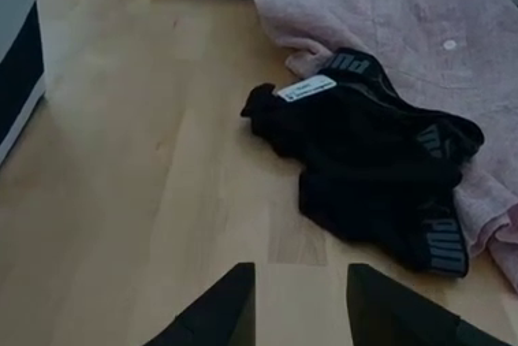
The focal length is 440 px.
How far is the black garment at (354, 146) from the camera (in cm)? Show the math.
Actual span ≈ 19.9 cm
Endpoints: (262, 85), (455, 213)
Span in the image = √((455 - 262)² + (213 - 85)²) = 232 px
Distance from the camera = focal length · actual span / span in the image = 440 · 19.9 / 232 = 37.7 cm
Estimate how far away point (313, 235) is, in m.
0.336
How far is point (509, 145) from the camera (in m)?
0.409
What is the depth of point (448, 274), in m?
0.312
